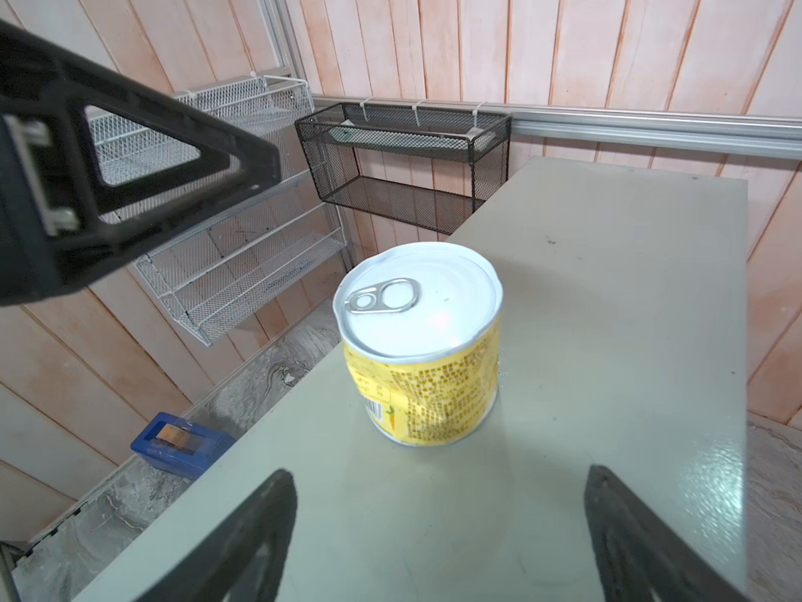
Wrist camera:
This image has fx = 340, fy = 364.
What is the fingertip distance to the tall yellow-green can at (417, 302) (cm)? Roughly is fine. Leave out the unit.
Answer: 7
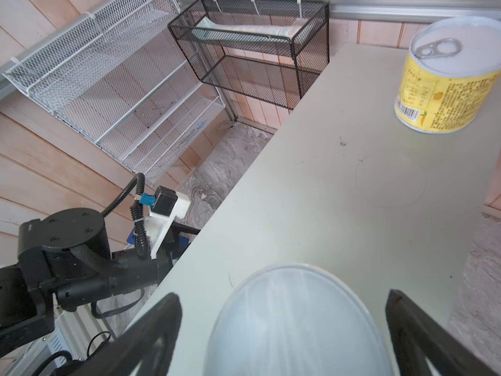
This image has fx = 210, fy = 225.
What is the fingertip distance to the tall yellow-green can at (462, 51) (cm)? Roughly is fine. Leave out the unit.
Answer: 23
